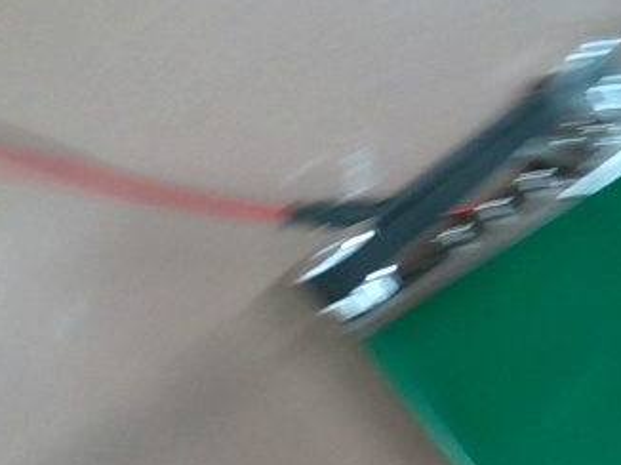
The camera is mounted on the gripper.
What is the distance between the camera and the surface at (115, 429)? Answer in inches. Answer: Depth: 12.0in.
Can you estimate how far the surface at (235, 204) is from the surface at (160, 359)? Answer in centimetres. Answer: Just about 7.1cm.
